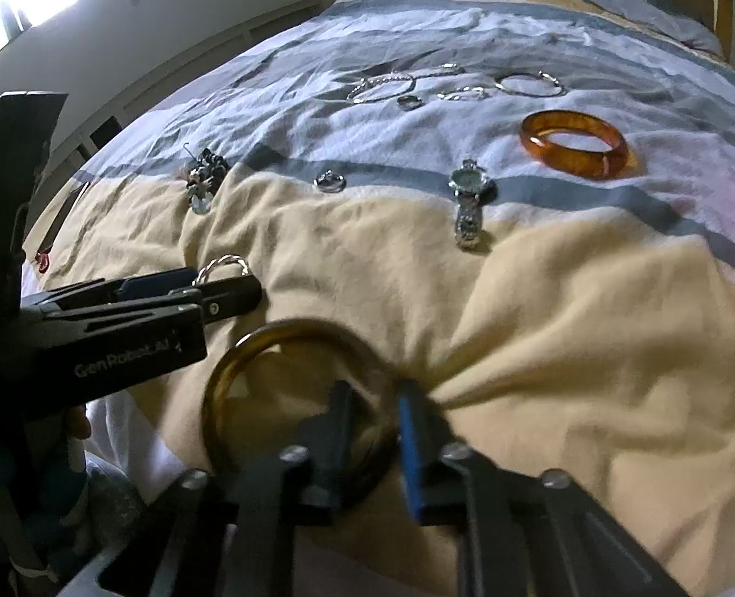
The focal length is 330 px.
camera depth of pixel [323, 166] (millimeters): 210
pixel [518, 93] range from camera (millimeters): 223
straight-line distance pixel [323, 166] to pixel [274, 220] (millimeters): 65
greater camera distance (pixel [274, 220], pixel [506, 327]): pixel [274, 220]
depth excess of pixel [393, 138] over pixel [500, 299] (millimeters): 90
